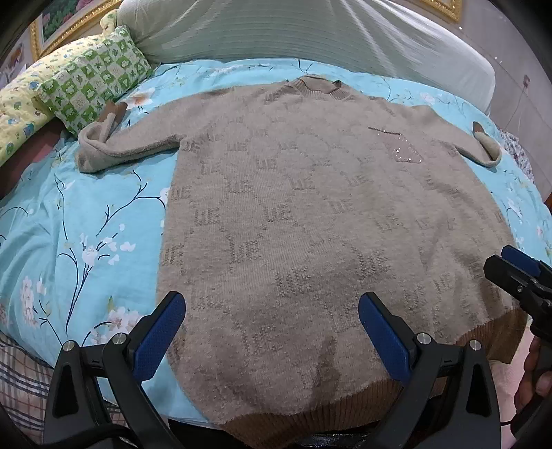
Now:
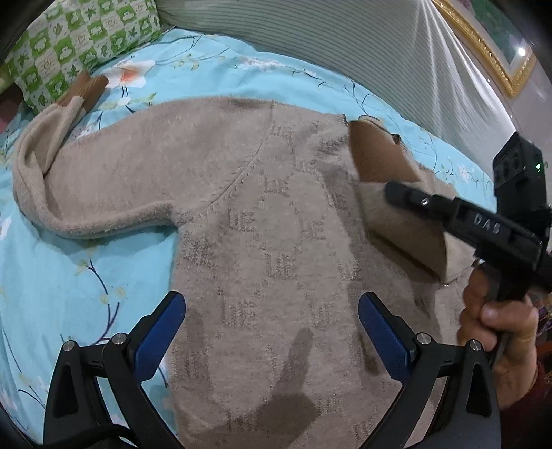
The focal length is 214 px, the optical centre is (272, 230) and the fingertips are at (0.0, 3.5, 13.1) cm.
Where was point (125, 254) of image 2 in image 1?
[152, 164]
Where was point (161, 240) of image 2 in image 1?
[172, 155]
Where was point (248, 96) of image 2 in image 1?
[217, 89]
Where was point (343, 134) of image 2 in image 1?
[281, 87]
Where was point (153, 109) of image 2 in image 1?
[161, 108]
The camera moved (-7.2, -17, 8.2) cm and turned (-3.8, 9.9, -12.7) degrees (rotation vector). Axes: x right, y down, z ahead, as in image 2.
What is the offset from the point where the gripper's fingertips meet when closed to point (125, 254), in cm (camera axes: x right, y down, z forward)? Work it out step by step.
Match in image 1: (152, 164)
Lens distortion: too large to triangulate
Depth by eye ≈ 13.8 cm
Right of the camera ≈ -11.6 cm
Down from the camera ≈ 1.9 cm
From the fingertips = (right, down, depth) - fingertips = (-11.6, 1.9, 13.8) - (0.0, 3.5, 13.1) = (-11.6, -1.6, 0.7) cm
Would closing now pinch that exact spot? no
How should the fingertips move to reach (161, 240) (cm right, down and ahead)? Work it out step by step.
Match in image 1: (172, 155)
Lens distortion: too large to triangulate
Depth by eye ≈ 15.3 cm
Right of the camera ≈ -8.8 cm
Down from the camera ≈ 0.7 cm
From the fingertips = (right, down, depth) - fingertips = (-8.8, 0.7, 15.3) - (0.0, 3.5, 13.1) = (-8.8, -2.8, 2.2) cm
Would closing now pinch that exact spot? no
